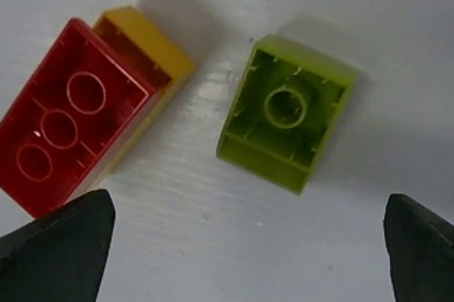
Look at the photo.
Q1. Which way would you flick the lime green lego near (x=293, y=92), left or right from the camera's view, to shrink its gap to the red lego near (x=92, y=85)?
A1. left

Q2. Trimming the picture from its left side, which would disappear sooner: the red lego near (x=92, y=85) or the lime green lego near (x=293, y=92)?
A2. the red lego

